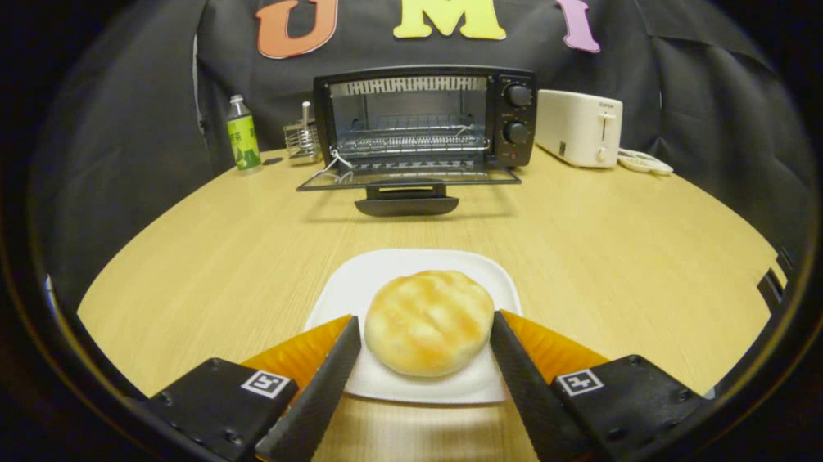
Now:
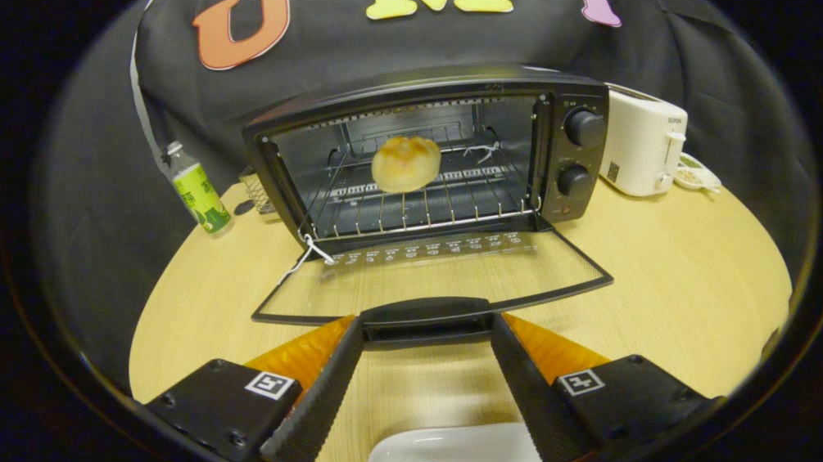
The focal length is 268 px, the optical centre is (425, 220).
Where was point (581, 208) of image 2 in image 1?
[525, 155]
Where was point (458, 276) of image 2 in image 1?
hidden
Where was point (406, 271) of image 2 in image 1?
hidden
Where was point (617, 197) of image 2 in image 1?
[567, 167]
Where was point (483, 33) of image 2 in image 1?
[479, 56]
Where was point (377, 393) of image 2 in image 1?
[355, 236]
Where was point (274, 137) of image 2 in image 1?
[333, 85]
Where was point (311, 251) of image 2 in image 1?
[336, 160]
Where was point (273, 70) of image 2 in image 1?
[316, 66]
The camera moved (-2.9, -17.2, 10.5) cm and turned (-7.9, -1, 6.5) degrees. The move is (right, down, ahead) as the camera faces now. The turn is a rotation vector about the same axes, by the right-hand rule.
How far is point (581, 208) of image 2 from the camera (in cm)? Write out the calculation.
Same point in image 1: (525, 155)
Lens distortion: too large to triangulate
Depth ≈ 26.6 cm
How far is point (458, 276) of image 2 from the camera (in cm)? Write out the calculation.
Same point in image 1: hidden, so can't triangulate
Depth ≈ 26.9 cm
